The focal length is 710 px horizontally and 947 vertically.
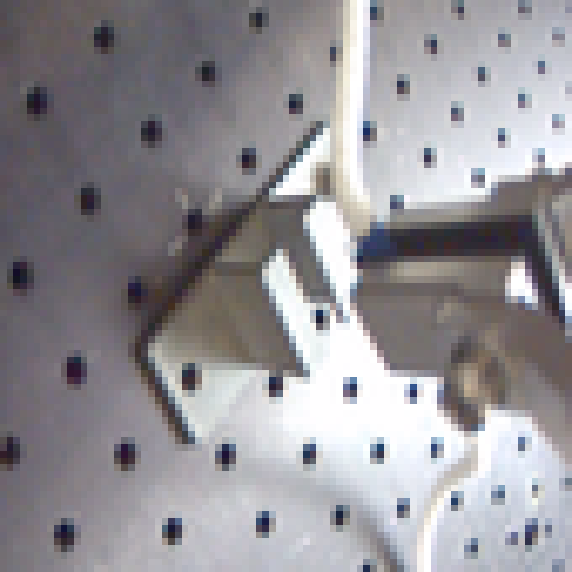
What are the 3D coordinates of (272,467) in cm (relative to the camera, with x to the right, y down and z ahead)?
(-0.4, 4.5, 22.9)

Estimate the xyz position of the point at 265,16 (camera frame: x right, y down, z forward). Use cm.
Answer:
(-0.6, -6.5, 22.2)

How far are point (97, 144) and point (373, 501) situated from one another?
144 millimetres

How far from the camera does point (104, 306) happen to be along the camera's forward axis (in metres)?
0.19

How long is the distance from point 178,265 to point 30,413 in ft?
0.18

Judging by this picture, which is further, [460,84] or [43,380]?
[460,84]

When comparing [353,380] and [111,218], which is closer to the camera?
[111,218]

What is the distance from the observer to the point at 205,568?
0.697 feet

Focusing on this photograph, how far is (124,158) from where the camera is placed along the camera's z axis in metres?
0.19

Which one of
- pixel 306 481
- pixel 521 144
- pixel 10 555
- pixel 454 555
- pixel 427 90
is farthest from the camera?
pixel 521 144

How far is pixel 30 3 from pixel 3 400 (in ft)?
0.26

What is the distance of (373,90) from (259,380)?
91 mm

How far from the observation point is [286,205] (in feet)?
0.68

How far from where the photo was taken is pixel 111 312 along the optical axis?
19.0 centimetres

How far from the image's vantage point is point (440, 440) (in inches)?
11.29

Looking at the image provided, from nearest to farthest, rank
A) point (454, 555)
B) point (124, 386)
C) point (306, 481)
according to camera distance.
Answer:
point (124, 386) < point (306, 481) < point (454, 555)

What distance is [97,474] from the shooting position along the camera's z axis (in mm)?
188

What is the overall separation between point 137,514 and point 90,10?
4.25 inches

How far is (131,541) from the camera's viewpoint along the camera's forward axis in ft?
0.64

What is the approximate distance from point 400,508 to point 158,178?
5.78 inches

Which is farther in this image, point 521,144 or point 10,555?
point 521,144

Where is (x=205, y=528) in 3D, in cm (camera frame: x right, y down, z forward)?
(-2.4, 5.6, 21.2)

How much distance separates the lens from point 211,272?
0.21 meters
